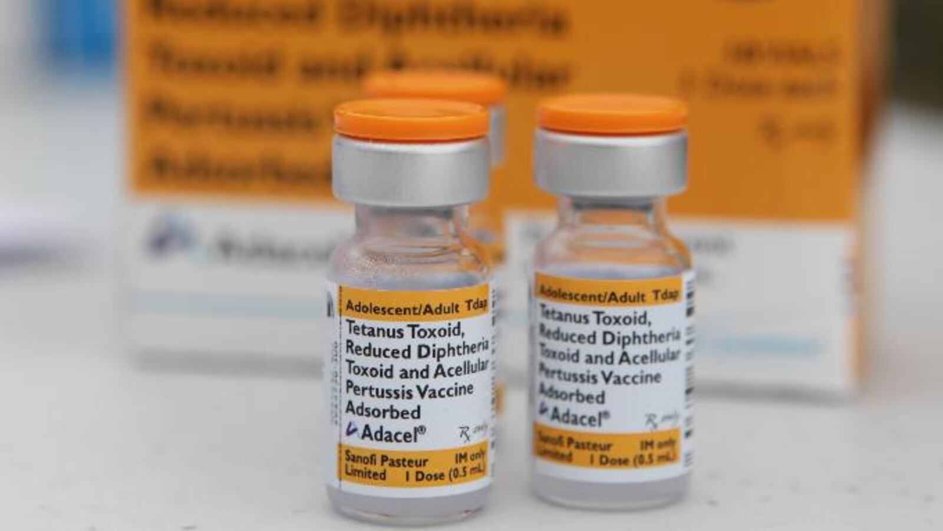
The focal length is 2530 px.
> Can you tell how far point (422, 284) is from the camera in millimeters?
221
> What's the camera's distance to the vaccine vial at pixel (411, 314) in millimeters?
216
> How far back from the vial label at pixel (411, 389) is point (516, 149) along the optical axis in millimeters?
53
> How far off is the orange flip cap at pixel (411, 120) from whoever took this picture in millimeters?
215
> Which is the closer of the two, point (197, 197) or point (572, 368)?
point (572, 368)
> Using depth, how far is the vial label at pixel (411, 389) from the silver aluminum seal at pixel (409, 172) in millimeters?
19
